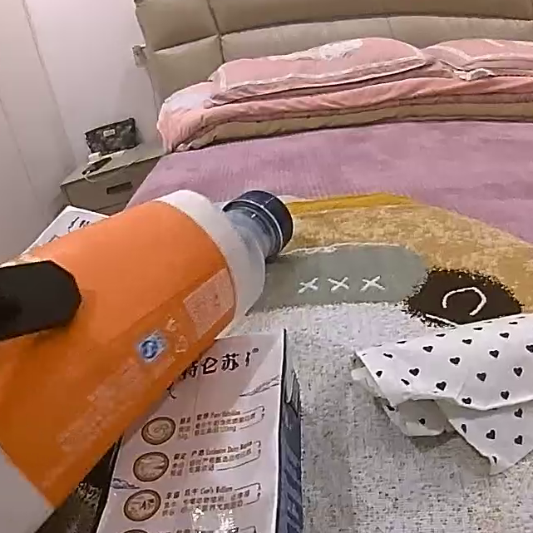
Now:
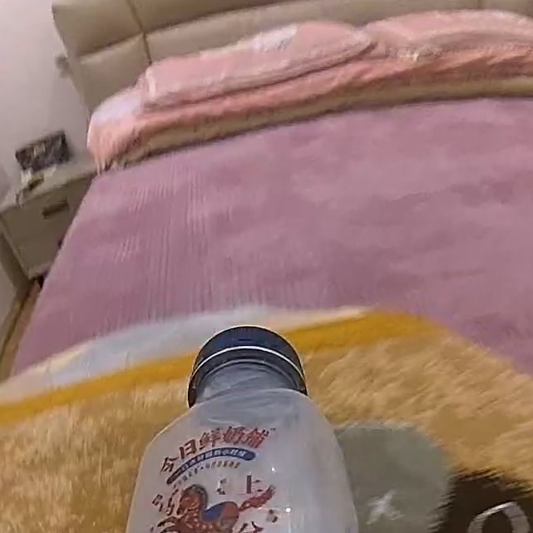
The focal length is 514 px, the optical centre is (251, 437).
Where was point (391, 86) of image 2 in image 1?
[443, 101]
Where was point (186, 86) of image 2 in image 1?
[254, 83]
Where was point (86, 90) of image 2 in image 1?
[159, 80]
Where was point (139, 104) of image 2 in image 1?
[209, 95]
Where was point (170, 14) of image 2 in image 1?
[245, 18]
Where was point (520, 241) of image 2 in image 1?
out of view
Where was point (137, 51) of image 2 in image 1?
[212, 49]
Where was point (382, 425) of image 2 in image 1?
[375, 246]
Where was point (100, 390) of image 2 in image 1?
hidden
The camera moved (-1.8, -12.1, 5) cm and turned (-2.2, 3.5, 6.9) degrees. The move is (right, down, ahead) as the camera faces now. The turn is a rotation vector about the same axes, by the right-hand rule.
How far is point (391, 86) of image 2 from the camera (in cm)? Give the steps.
Same point in image 1: (443, 101)
Lens distortion: too large to triangulate
Estimated depth ≈ 112.2 cm
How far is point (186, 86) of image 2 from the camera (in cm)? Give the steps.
Same point in image 1: (254, 83)
Lens distortion: too large to triangulate
Estimated depth ≈ 114.8 cm
